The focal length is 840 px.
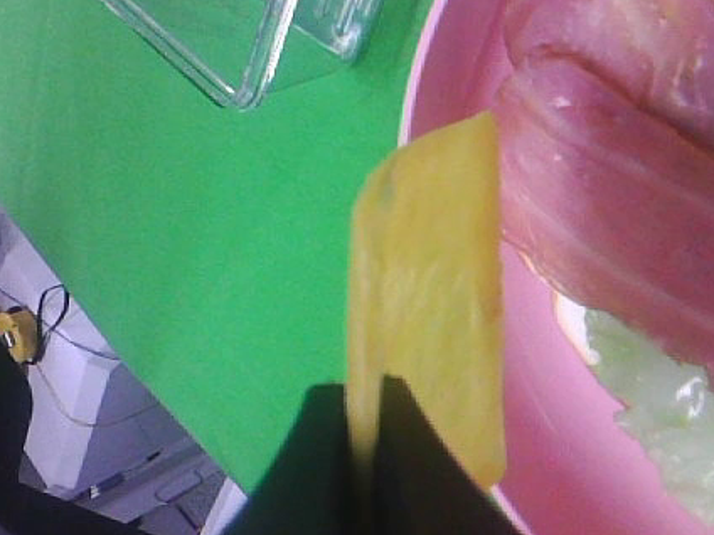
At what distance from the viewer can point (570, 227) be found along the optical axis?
183mm

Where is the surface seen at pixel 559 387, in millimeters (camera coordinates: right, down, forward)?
(52, 31, 221)

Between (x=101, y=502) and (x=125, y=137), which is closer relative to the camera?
(x=125, y=137)

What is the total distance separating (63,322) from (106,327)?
569 millimetres

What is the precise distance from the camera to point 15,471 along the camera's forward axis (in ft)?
1.633

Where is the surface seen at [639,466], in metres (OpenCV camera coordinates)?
(0.070, 0.049, 0.214)

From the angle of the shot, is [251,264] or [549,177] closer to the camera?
[549,177]

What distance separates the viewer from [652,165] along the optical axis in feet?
0.548

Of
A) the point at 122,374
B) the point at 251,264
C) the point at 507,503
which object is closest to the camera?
the point at 507,503

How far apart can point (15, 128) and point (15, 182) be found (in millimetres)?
30

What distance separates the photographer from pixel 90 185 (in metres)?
0.383

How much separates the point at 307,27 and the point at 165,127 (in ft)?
0.308

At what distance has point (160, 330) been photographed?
37.4 centimetres

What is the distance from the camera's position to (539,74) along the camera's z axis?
182 millimetres

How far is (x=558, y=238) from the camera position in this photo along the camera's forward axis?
0.186 m

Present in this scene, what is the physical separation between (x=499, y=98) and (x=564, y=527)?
108mm

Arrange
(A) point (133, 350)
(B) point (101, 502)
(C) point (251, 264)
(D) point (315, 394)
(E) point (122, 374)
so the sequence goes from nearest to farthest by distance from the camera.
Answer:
1. (D) point (315, 394)
2. (C) point (251, 264)
3. (A) point (133, 350)
4. (E) point (122, 374)
5. (B) point (101, 502)

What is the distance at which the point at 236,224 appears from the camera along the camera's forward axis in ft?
1.041

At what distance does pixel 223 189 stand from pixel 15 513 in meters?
0.287

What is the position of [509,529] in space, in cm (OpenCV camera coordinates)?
(1.4, 2.5, 8.2)

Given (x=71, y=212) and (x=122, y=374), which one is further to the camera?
(x=122, y=374)

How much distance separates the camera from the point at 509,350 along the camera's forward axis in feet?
0.735

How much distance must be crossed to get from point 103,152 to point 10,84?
0.263 ft
